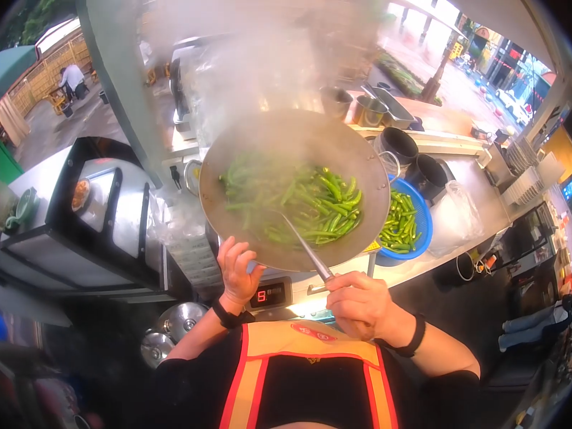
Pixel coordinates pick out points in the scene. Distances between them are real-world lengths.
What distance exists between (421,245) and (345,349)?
21.68 inches

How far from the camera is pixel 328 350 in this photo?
27.0 centimetres

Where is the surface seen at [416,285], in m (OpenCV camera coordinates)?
(1.034, 0.545, 1.441)

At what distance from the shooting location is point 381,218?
1.541 ft

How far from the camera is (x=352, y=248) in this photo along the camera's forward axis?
0.427 m

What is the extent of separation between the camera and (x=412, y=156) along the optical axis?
72.4 centimetres

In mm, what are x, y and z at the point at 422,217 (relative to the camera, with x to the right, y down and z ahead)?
(507, 8, 704)

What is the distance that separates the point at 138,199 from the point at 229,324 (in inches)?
27.96

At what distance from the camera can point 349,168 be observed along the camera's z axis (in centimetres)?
57.2

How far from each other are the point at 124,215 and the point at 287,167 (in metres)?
0.609

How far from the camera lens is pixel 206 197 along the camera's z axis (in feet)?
1.520

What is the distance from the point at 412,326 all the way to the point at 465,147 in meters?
1.389

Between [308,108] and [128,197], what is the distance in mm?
737

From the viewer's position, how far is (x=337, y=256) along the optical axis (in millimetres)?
421

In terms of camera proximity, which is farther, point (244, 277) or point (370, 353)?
point (244, 277)

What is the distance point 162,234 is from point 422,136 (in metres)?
1.296

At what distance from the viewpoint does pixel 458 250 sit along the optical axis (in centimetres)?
72.6

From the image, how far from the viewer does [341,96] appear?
0.859m

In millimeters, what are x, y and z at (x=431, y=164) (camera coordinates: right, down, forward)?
(577, -204, 718)
